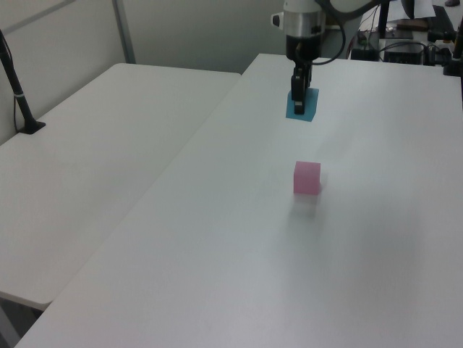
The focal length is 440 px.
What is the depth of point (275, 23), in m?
0.982
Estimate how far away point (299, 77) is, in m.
0.941
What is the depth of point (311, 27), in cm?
90.3
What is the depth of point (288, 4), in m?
0.901
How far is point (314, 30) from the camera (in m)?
0.909
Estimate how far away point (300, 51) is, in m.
0.937
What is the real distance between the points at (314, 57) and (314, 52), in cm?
1.1
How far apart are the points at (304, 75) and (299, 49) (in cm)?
6.0
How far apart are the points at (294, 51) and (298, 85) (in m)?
0.072
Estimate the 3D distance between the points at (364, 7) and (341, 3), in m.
0.043
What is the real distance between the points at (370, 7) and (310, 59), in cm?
18.7
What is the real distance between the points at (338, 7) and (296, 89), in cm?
21.3
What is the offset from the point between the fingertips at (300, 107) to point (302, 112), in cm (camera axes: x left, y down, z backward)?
0.1, 1.6, 3.0
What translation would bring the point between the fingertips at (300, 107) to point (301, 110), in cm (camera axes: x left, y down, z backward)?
0.4, 1.2, 3.4
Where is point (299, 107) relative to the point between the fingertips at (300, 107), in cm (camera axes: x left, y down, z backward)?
1.0, 0.6, 4.3
